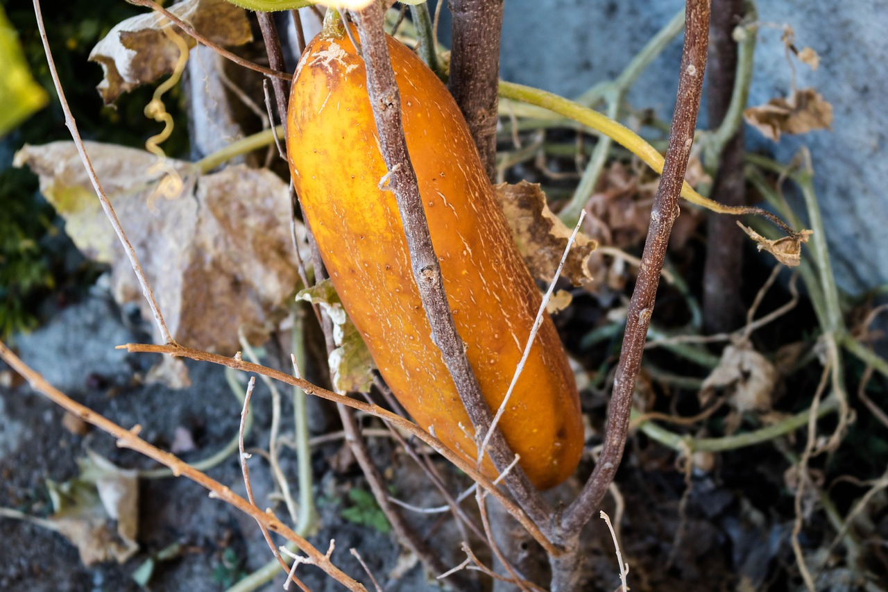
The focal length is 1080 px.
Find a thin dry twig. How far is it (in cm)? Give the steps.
Pixel: (360, 407)
Edges: (118, 347), (558, 550)
Span in the image = sqrt((558 - 118)^2 + (550 - 347)^2) = 485 px
Physical span ≈ 22.2 cm
Distance = focal length * physical span / span in the image = 1080 * 22.2 / 485 = 49.4 cm
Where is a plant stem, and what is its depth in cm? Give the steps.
Pixel: (624, 141)
Edges: (501, 80), (789, 232)
Span in the image = sqrt((789 - 501)^2 + (232 - 80)^2) = 326 px
Physical span ≈ 16.4 cm
Distance = focal length * physical span / span in the image = 1080 * 16.4 / 326 = 54.3 cm
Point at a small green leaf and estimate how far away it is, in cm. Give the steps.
Pixel: (345, 341)
Edges: (319, 282), (362, 391)
Span in the image = sqrt((362 - 319)^2 + (391 - 282)^2) = 117 px
Physical span ≈ 6.2 cm
Distance = focal length * physical span / span in the image = 1080 * 6.2 / 117 = 57.2 cm
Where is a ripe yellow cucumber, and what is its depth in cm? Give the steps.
Pixel: (457, 243)
Edges: (311, 44), (553, 485)
Span in the image = sqrt((553 - 311)^2 + (485 - 44)^2) = 503 px
Physical span ≈ 22.9 cm
Distance = focal length * physical span / span in the image = 1080 * 22.9 / 503 = 49.2 cm
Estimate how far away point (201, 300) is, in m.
0.719
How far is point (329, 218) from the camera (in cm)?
48.1
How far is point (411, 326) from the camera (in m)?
0.500
